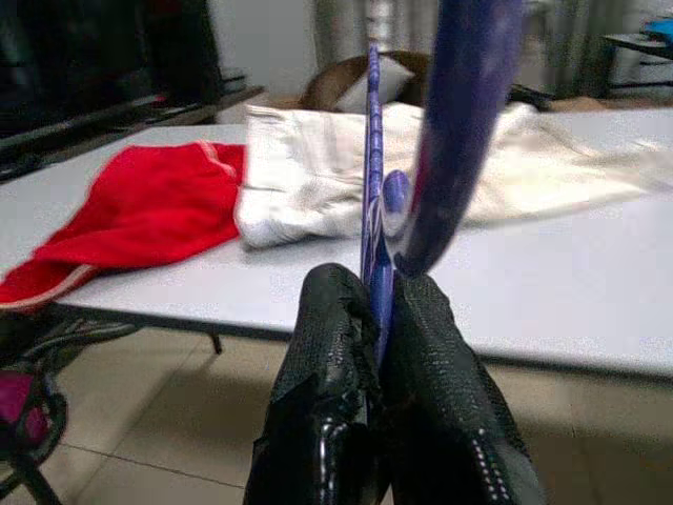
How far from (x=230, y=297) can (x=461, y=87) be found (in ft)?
1.027

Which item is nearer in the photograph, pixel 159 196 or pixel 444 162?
pixel 444 162

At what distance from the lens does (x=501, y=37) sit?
2.78 inches

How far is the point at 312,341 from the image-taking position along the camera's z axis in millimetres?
66

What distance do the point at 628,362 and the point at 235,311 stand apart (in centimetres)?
27.0

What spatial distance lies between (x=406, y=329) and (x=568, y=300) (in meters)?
0.290

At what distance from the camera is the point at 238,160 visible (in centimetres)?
58.2

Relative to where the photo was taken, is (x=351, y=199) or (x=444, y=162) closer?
(x=444, y=162)

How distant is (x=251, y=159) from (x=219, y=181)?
2.86 inches

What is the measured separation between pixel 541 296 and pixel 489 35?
29.0 cm

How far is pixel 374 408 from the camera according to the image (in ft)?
0.200

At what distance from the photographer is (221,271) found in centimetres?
39.4

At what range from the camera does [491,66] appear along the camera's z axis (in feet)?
0.233

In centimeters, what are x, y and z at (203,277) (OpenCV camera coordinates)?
(-12.3, 2.5, 38.7)

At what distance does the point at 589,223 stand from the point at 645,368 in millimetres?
200

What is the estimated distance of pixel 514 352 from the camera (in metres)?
0.271

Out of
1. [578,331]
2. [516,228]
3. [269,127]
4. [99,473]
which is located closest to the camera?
[578,331]

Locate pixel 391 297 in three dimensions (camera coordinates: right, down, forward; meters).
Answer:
(0.010, 0.009, 0.079)

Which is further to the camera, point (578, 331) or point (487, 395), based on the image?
point (578, 331)

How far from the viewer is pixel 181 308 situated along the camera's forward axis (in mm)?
347

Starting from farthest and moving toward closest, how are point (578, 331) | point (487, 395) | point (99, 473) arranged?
1. point (99, 473)
2. point (578, 331)
3. point (487, 395)

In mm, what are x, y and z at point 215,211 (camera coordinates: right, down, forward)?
(-132, -40, 456)

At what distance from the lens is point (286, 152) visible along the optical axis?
1.836 feet
